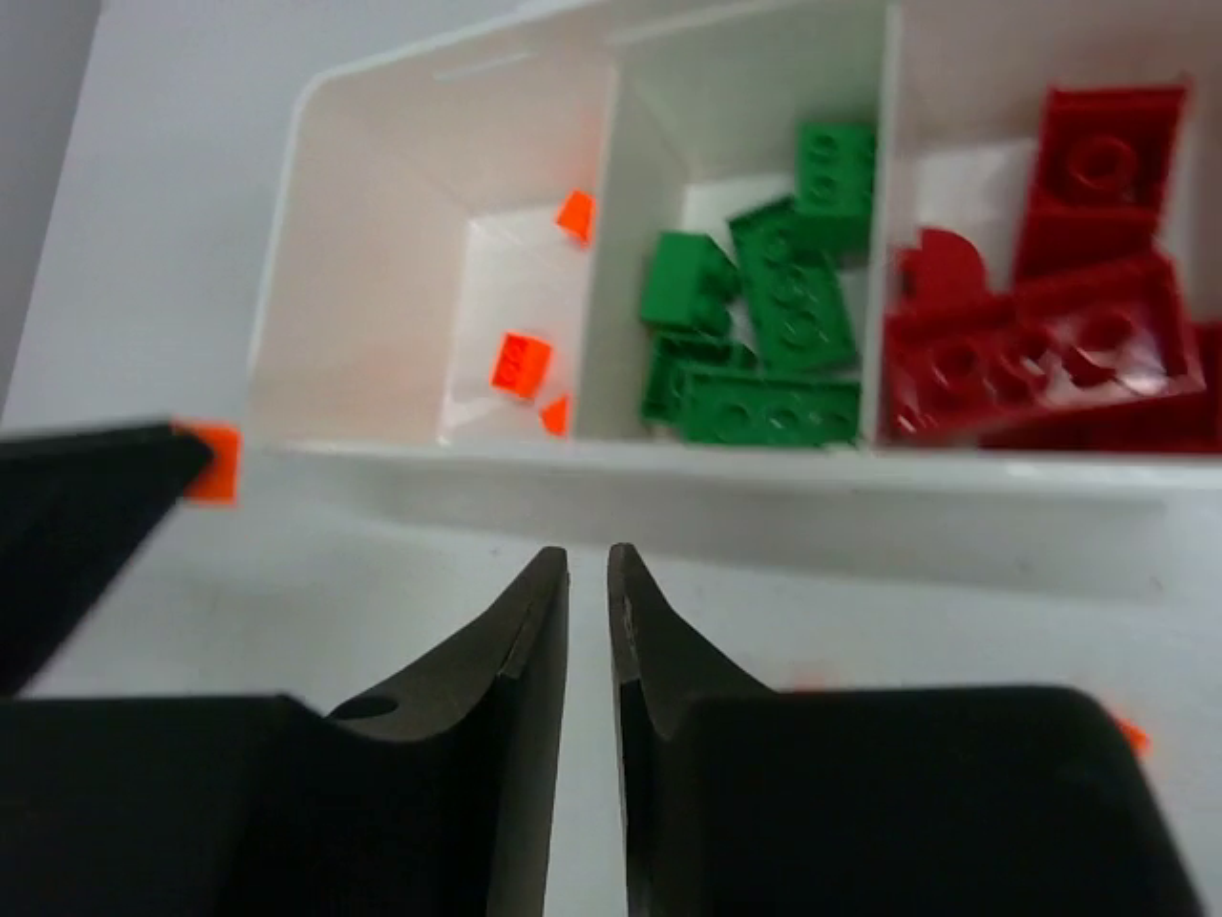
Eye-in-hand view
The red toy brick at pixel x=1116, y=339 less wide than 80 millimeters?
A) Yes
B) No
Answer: A
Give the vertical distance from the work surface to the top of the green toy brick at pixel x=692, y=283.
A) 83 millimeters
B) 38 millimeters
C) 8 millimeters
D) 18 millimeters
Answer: B
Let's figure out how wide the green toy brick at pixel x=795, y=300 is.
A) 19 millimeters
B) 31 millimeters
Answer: B
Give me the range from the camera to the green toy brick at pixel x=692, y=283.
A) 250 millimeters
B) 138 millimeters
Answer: A
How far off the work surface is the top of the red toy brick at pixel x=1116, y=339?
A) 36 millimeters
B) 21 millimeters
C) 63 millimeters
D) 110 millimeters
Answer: C
